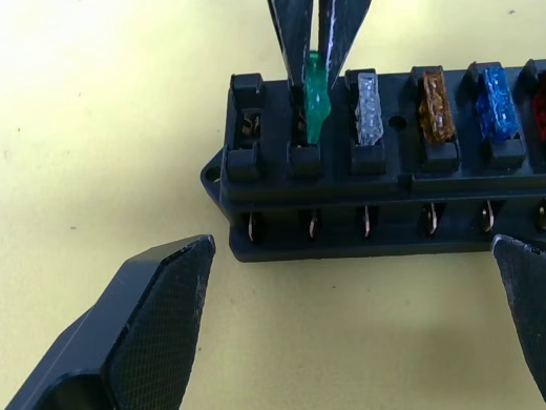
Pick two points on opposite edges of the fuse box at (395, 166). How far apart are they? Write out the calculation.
True size ≈ 5.0 cm
Edges: (391, 73), (400, 254)
Apparent size = √((400 − 391)² + (254 − 73)²) = 181 px
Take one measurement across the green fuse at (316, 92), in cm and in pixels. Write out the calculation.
True size ≈ 1.9 cm
Edges: (315, 51), (319, 135)
Apparent size = √((319 − 315)² + (135 − 51)²) = 84 px
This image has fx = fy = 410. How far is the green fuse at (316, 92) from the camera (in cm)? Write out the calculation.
Distance from the camera = focal length × true size / apparent size = 410 × 1.9 / 84 = 9.3 cm
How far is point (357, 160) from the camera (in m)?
0.097
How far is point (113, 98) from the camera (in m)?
0.149
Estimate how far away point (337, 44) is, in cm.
9.2
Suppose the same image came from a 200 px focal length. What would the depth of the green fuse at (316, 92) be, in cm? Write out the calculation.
Distance from the camera = focal length × true size / apparent size = 200 × 1.9 / 84 = 4.5 cm
